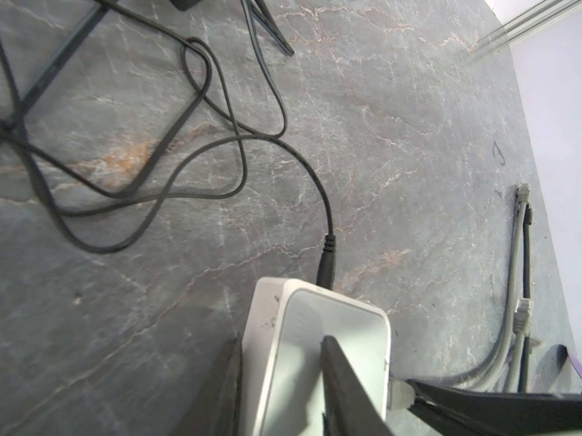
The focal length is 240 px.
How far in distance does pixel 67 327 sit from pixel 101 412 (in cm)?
2.7

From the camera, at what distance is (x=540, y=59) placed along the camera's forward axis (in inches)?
21.15

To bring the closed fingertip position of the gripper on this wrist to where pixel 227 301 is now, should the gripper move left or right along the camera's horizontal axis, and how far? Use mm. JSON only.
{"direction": "left", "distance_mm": 20}

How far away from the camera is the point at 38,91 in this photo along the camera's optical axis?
0.07 m

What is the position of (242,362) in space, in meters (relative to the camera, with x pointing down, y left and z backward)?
(0.050, 0.018, -0.091)

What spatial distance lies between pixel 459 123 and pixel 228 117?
0.949 feet

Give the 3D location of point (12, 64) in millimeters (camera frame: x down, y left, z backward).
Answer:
(-45, 87, -70)

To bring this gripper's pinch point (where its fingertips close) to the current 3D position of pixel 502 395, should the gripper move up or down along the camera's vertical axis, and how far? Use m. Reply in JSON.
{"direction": "down", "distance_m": 0.025}

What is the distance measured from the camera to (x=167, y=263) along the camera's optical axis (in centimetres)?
9.0

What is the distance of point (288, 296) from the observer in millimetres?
91

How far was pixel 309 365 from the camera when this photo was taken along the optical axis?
0.09 m

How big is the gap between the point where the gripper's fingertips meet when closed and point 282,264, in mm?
38

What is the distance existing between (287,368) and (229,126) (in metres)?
0.10

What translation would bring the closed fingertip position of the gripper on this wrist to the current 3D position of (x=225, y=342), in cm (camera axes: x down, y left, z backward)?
(-0.3, 2.0, -0.4)

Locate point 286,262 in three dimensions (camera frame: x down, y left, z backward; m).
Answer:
(0.020, 0.002, -0.122)

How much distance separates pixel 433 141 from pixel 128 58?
0.25 m

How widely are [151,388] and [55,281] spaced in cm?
4.5

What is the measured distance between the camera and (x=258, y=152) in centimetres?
12.1

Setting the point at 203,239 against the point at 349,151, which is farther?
the point at 349,151

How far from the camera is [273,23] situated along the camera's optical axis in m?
0.14

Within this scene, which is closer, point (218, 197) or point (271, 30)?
point (218, 197)

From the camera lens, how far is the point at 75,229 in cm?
7.5

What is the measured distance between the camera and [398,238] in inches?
7.23

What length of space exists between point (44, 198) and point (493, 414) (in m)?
0.19

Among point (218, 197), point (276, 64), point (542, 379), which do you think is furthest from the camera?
point (542, 379)

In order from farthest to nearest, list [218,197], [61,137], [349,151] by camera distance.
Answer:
[349,151]
[218,197]
[61,137]

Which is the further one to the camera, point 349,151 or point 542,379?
point 542,379
